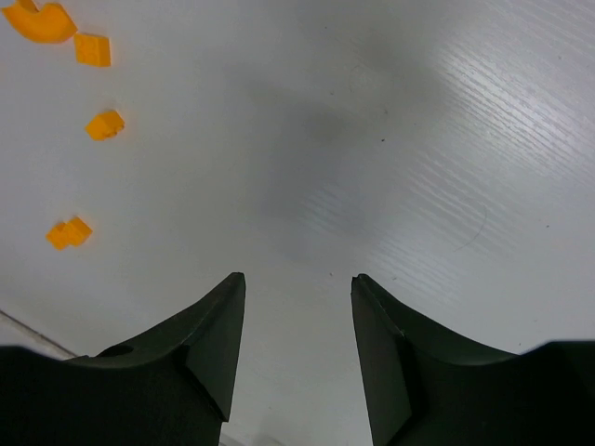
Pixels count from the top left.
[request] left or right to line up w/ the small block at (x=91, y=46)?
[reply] left
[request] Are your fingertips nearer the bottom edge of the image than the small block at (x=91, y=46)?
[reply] yes
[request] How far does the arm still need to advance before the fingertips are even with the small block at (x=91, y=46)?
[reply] 136 mm
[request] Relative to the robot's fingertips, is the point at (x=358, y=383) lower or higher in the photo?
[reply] lower
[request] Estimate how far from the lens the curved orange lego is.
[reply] 213 mm
